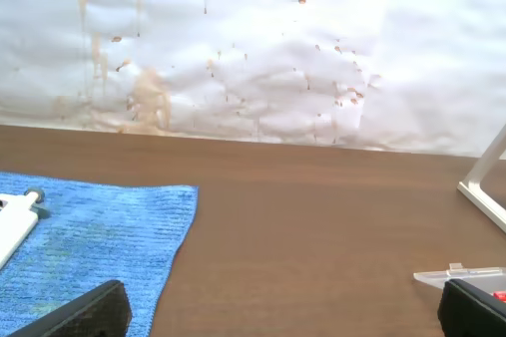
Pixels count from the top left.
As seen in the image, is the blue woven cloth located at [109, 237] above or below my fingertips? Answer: Above
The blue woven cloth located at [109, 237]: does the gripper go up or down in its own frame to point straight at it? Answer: Down
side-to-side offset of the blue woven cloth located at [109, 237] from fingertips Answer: Left 19.4cm
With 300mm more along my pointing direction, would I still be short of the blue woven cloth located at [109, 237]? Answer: No
